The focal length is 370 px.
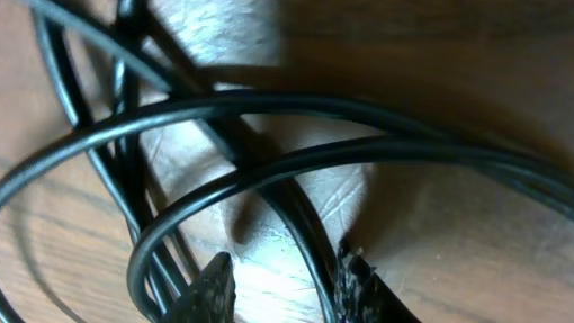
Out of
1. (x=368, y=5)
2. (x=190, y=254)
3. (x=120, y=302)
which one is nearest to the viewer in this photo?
(x=368, y=5)

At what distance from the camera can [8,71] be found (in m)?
0.08

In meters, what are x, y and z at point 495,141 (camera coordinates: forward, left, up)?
(0.073, -0.041, 0.004)

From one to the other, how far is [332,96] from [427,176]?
0.094 ft

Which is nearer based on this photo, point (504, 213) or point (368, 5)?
point (368, 5)

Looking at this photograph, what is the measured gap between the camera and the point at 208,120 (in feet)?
0.23

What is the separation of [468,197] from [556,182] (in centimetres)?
1.6

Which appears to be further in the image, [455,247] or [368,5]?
[455,247]

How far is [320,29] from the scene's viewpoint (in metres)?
0.07

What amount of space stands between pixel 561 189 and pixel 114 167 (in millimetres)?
95

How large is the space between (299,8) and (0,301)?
0.15m

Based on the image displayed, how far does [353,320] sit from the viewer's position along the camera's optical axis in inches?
3.39

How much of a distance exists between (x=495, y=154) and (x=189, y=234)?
0.07 m

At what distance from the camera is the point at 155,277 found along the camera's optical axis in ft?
0.33

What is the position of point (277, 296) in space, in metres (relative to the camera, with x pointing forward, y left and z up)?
(0.113, 0.003, -0.041)

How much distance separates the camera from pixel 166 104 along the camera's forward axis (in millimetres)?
70

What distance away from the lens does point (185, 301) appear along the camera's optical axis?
0.07 meters

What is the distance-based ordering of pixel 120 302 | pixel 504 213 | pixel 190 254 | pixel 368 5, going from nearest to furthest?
1. pixel 368 5
2. pixel 504 213
3. pixel 190 254
4. pixel 120 302

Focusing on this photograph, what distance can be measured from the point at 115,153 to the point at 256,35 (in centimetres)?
4.3

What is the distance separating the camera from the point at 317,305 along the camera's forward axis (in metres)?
0.11

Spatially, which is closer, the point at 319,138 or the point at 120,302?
the point at 319,138

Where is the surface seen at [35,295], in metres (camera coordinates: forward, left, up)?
(0.137, 0.097, -0.051)

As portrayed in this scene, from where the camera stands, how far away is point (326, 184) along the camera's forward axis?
0.278ft
